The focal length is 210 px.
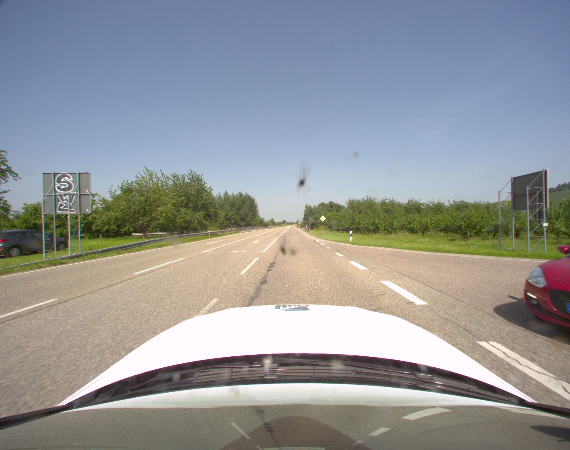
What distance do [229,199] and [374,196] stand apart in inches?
1881

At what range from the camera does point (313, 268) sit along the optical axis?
7451mm

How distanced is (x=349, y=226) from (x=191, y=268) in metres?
33.0

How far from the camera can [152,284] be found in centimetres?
554

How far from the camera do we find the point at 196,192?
33.5 meters

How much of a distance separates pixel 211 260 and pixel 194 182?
2769cm

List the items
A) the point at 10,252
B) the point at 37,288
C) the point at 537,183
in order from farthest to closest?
the point at 10,252 > the point at 537,183 > the point at 37,288

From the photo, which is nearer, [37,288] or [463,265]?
[37,288]

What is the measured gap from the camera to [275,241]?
19112 mm

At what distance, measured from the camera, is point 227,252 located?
39.0 feet

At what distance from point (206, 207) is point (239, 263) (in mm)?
27452

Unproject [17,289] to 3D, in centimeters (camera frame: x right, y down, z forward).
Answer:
(-656, 157, 515)

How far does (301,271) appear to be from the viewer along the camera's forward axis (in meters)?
6.87

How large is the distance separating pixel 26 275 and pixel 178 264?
14.0ft

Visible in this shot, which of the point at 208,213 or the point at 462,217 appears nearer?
the point at 462,217

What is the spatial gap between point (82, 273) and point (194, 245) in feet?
30.4

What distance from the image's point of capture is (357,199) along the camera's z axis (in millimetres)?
62035

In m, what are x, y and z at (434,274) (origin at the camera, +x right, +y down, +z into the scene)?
(4.29, 1.48, 6.29)

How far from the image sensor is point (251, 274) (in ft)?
21.2

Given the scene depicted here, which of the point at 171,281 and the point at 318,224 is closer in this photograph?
the point at 171,281

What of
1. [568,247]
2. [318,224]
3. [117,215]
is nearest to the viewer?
[568,247]

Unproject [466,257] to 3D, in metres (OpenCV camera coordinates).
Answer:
(7.87, 1.49, 9.42)

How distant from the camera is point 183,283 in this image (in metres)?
5.63
